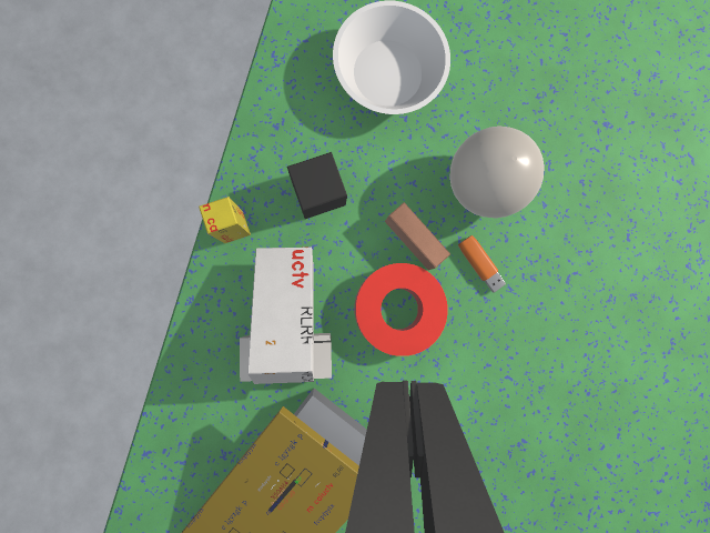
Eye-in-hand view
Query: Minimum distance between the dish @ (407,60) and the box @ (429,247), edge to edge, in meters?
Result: 0.067
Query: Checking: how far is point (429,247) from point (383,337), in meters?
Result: 0.076
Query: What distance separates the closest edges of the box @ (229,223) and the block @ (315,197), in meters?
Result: 0.044
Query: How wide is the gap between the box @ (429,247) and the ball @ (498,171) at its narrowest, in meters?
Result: 0.031
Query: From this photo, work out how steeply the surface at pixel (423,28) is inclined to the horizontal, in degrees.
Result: 61
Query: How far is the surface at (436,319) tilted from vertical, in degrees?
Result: 90
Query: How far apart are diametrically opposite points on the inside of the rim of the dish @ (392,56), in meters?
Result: 0.083
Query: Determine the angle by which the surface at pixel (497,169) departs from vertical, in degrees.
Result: 67
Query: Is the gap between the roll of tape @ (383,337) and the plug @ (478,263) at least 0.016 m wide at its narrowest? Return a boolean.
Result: True
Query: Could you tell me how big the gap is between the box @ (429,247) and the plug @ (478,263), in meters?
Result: 0.015
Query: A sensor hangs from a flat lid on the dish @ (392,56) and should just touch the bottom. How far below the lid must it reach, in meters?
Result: 0.024
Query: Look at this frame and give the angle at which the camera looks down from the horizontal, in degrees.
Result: 84
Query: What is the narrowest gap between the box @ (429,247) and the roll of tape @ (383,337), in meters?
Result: 0.004
